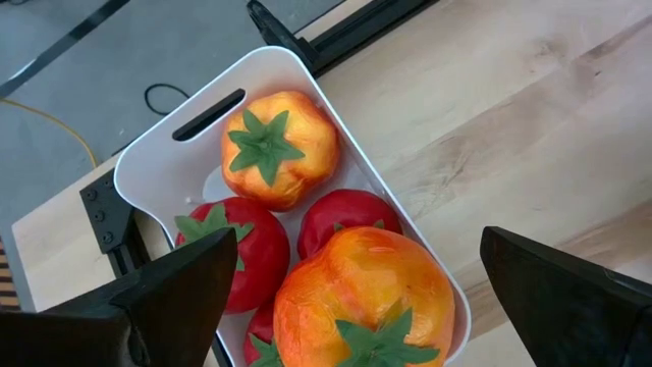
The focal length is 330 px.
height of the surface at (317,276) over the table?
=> 0.108 m
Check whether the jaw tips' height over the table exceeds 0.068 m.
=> yes
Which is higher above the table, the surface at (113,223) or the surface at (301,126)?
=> the surface at (301,126)
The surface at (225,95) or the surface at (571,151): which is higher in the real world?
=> the surface at (225,95)
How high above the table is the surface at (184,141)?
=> 0.057 m
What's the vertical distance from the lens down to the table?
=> 0.248 m
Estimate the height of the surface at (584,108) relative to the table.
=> 0.000 m
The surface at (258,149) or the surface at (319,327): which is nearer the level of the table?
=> the surface at (258,149)
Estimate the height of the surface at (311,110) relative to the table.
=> 0.060 m
